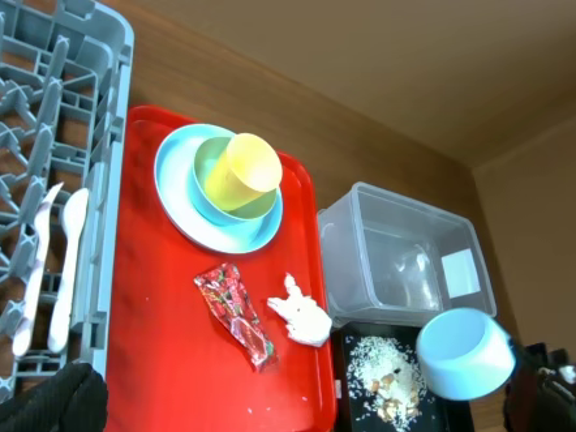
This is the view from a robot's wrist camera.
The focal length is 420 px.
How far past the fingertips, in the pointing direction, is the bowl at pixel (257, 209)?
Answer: 42.1 cm.
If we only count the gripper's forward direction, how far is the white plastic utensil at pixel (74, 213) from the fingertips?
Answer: 29.4 cm.
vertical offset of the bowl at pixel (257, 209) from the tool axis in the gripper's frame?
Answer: Down 13.2 cm.
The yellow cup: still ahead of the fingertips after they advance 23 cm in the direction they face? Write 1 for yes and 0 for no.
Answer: 1
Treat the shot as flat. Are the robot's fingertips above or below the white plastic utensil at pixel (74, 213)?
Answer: Below.
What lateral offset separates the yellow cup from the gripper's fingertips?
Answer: Left 7.1 cm.
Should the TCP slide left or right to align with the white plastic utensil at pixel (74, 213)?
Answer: Left.
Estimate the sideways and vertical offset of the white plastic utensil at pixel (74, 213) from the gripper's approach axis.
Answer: Left 22.0 cm; down 8.3 cm.
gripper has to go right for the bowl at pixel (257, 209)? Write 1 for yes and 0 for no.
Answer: 0
